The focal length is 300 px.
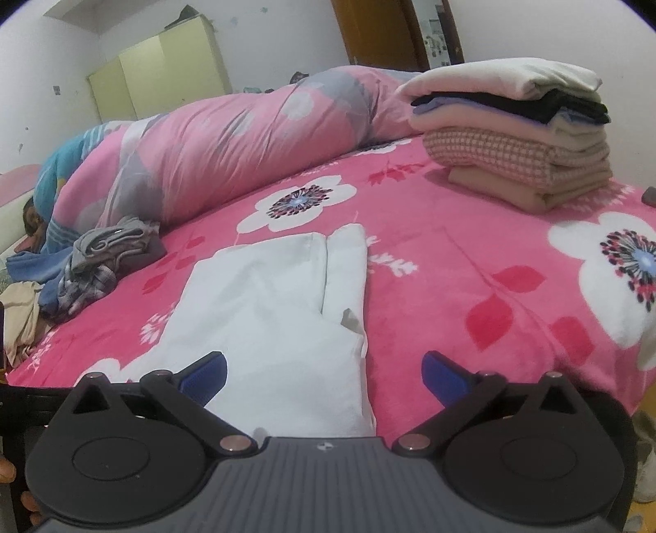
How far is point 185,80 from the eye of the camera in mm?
1674

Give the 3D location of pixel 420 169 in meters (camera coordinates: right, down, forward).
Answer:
(0.196, -0.236, 0.590)

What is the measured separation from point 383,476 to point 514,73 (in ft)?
1.24

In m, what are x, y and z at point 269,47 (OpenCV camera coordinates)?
(-0.470, -1.931, 1.940)

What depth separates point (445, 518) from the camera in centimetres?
3.6

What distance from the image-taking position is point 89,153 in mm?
610

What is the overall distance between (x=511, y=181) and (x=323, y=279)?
302 mm

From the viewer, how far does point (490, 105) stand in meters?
0.30

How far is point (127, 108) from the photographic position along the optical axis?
5.355ft

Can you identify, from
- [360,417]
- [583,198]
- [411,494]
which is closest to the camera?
[411,494]

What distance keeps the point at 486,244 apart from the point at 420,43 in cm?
269.5

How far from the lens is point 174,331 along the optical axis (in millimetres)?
281

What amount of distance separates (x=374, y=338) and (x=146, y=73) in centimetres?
244.8

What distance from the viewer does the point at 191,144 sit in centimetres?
63.8

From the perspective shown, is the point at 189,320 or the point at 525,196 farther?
the point at 525,196

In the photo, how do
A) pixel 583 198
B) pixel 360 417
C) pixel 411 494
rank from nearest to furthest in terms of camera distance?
pixel 411 494
pixel 360 417
pixel 583 198

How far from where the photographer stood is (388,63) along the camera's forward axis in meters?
1.94

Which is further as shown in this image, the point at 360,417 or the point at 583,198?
the point at 583,198

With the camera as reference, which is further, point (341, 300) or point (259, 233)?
point (259, 233)

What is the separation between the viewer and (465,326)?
214mm

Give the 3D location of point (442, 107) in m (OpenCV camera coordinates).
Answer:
(0.179, -0.272, 0.396)

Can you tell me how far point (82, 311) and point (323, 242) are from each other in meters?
0.52

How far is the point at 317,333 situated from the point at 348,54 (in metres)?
2.38
